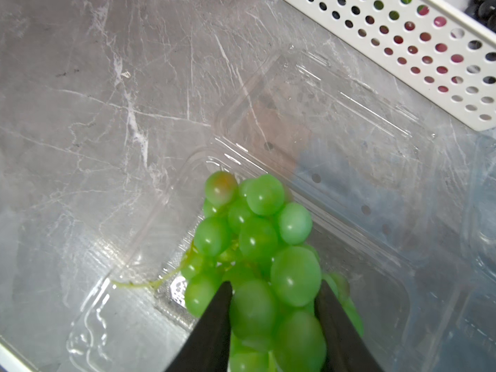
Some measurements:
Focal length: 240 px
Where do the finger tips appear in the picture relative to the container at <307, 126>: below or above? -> below
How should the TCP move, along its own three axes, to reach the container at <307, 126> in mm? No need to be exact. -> 31 to the right / 13 up / 154 forward
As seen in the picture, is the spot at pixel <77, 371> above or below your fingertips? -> below
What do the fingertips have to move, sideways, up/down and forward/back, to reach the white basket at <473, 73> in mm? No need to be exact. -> 161 to the right / 61 up / 139 forward
